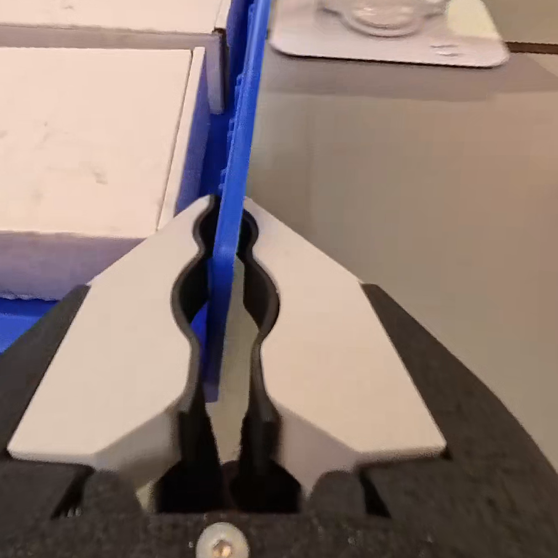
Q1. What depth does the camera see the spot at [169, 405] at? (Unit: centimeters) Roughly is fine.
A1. Approx. 7 centimeters

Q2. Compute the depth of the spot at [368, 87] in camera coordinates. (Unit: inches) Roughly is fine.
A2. Approx. 16 inches

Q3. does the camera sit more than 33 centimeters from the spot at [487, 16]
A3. Yes

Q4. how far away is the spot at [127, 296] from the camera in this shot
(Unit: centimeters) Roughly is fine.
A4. Approx. 9 centimeters

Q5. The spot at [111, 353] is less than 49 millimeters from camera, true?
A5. No

